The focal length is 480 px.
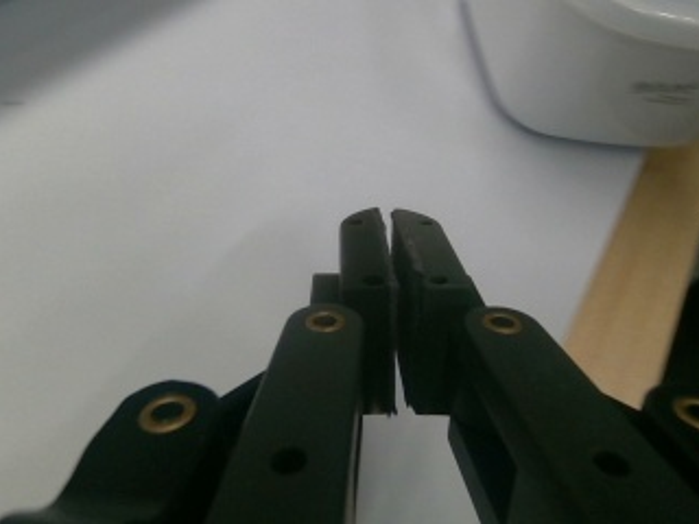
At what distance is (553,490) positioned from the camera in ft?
0.17

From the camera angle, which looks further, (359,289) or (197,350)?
(197,350)

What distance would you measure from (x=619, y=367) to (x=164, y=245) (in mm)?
157

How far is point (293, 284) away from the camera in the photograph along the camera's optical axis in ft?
0.49

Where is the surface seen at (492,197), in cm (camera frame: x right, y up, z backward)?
(5.6, 2.5, -18.6)

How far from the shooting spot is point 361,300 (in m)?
0.09

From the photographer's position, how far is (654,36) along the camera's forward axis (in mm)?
164

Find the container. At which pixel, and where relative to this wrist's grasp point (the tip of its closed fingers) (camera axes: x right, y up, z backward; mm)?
(643, 66), offset (107, 70, -71)

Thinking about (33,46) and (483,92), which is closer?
(33,46)

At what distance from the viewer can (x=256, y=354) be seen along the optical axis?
0.14 m

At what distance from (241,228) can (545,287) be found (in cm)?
10.9

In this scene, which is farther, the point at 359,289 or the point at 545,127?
the point at 545,127

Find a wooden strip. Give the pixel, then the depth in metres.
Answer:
[658, 249], 0.198 metres

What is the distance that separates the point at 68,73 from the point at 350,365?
0.555 feet

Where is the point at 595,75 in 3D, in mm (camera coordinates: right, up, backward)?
(96, 73, -183)

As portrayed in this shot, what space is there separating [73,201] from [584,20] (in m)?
0.18

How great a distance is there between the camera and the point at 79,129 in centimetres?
16.2

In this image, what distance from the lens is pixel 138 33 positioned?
7.48 inches

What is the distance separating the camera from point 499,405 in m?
0.06
